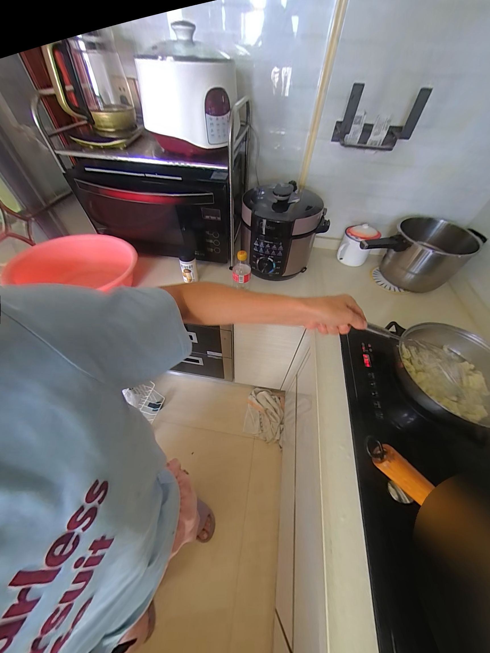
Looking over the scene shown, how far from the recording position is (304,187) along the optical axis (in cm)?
79.4

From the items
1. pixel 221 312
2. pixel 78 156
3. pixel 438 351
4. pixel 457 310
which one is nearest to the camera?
pixel 221 312

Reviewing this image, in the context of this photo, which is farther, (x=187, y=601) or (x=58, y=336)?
(x=187, y=601)

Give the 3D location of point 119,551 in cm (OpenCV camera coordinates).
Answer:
(-12.2, 21.8, 21.1)

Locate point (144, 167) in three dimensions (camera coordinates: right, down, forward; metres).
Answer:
(-0.293, -0.464, 0.635)

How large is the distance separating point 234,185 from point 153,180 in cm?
29.6

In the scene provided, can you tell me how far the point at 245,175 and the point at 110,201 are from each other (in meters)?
0.563

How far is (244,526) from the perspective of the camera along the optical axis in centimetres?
102.2

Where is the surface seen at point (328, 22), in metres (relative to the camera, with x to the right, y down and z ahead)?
(0.263, -0.957, 0.683)

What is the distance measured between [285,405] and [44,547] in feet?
4.143

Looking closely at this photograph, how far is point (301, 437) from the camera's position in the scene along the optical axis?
1.191 m

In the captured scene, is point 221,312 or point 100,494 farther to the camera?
point 221,312

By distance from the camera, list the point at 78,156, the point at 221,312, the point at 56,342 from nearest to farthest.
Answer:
1. the point at 56,342
2. the point at 221,312
3. the point at 78,156

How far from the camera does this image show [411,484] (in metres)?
0.287

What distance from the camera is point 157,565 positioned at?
348mm

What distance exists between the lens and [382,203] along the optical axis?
2.773 ft

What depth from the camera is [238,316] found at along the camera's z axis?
0.359 m

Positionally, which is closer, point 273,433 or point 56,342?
point 56,342

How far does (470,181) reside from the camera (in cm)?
73.6

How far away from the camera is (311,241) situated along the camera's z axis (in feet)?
2.449

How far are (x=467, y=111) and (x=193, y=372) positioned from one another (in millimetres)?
1444

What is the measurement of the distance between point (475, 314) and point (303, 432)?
0.908m

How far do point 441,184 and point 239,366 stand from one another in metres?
1.086
